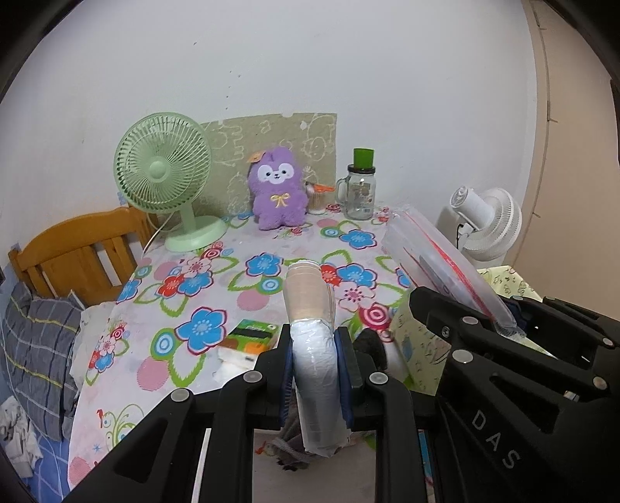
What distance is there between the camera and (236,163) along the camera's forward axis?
1.950ft

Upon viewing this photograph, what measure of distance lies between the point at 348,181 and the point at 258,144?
0.880 feet

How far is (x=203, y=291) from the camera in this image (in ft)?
1.290

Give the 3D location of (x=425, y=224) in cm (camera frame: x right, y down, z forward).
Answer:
(6.6, -2.7, 12.7)

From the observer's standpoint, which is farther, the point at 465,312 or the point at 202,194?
the point at 202,194

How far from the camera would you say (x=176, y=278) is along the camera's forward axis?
426mm

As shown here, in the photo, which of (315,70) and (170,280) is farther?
(315,70)

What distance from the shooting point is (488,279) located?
269 millimetres

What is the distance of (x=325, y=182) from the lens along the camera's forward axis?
687 mm

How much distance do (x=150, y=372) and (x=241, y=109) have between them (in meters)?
0.627

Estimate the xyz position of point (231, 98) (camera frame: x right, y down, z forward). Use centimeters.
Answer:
(-21.5, -45.6, 48.2)

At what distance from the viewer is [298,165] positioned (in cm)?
59.4

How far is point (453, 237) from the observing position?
36.20 inches

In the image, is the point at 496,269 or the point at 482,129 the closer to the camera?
the point at 496,269

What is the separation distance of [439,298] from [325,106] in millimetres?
651

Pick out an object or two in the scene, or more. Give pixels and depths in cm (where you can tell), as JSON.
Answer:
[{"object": "green lid", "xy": [364, 158], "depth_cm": 53.2}, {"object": "purple plush toy", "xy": [276, 189], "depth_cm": 54.8}, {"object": "green desk fan", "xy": [163, 174], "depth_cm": 36.2}, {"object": "wooden headboard", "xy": [77, 252]}, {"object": "soft roll", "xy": [310, 293], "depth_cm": 11.7}, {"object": "flowered tablecloth", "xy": [202, 293], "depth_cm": 38.9}]

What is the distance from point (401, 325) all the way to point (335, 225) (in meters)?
0.373

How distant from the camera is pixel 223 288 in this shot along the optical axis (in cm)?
39.8
